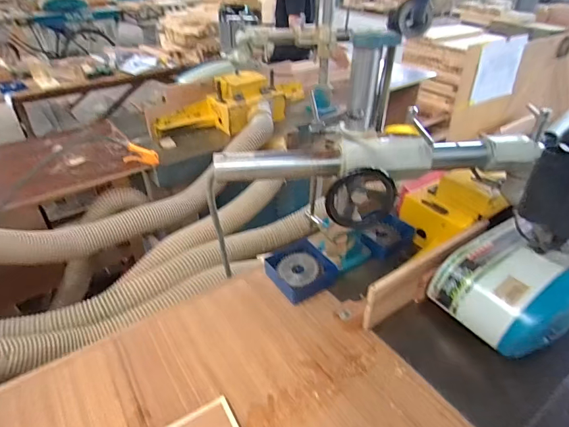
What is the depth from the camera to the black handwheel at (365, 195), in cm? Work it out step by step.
Opposite edges: (325, 198), (396, 198)
True size across the view ≈ 16.1 cm
Apparent size = 396 − 325 = 71 px
Focal length ≈ 370 px
Depth = focal length × true size ÷ apparent size = 370 × 16.1 ÷ 71 = 83.9 cm
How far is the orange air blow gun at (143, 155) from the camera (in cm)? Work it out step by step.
Opposite edges: (123, 157), (158, 164)
True size across the view ≈ 15.2 cm
Apparent size = √((158 − 123)² + (164 − 157)²) = 36 px
Depth = focal length × true size ÷ apparent size = 370 × 15.2 ÷ 36 = 156.2 cm
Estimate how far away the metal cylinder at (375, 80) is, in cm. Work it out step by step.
Opposite edges: (376, 30), (371, 129)
True size across the view ≈ 22.3 cm
Apparent size = √((376 − 371)² + (129 − 30)²) = 99 px
Depth = focal length × true size ÷ apparent size = 370 × 22.3 ÷ 99 = 83.3 cm
